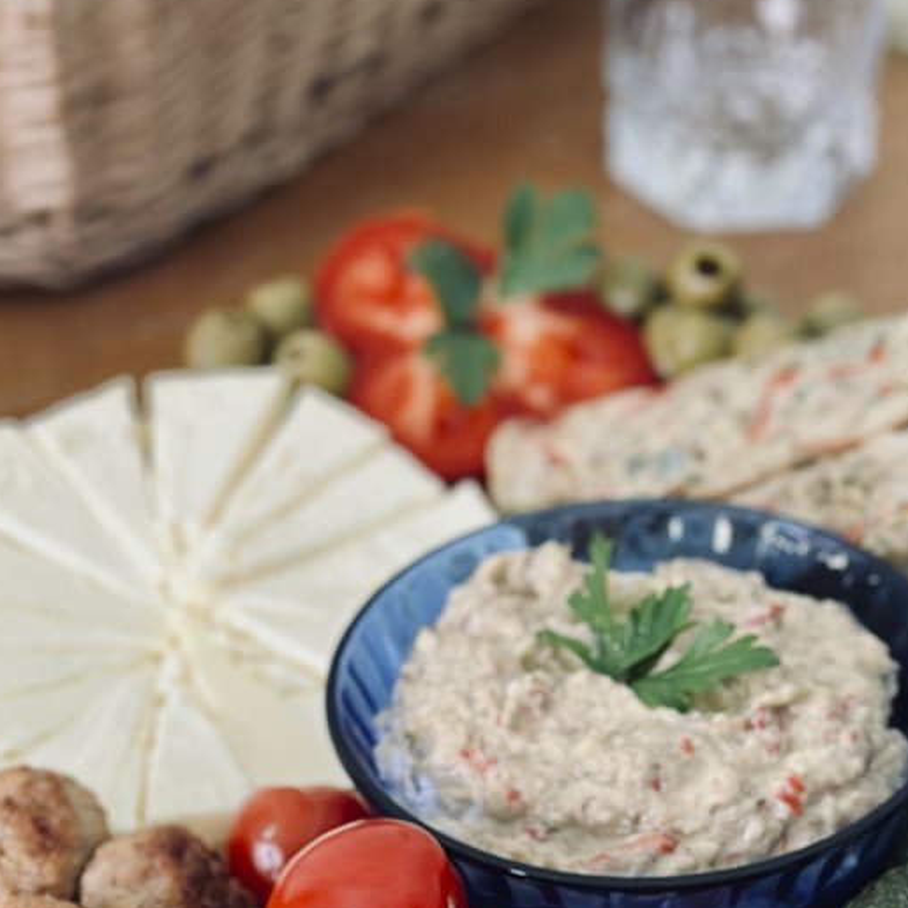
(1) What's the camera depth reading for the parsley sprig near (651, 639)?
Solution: 656 millimetres
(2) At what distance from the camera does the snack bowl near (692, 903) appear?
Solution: 636 millimetres
